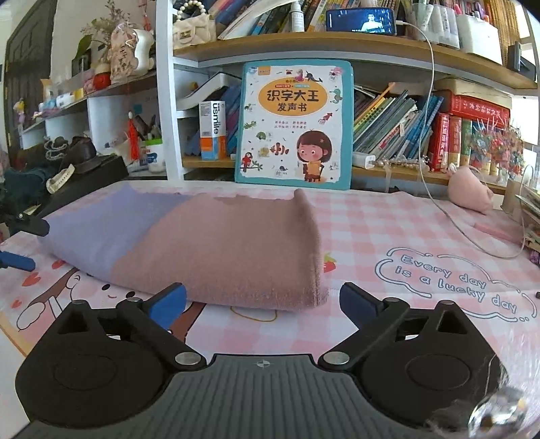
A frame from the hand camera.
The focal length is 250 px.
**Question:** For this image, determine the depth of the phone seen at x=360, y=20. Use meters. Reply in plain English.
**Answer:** The range from the camera to the phone seen at x=360, y=20 is 0.360 meters.

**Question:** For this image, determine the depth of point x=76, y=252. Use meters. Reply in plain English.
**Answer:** The range from the camera to point x=76, y=252 is 0.257 meters.

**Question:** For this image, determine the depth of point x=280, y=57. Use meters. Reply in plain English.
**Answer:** The range from the camera to point x=280, y=57 is 0.523 meters.

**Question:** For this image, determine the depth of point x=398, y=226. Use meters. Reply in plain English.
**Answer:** The range from the camera to point x=398, y=226 is 0.326 meters.

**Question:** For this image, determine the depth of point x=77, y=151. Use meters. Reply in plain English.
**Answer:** The range from the camera to point x=77, y=151 is 0.539 meters.

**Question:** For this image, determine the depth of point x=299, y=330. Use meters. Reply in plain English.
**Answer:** The range from the camera to point x=299, y=330 is 0.178 meters.

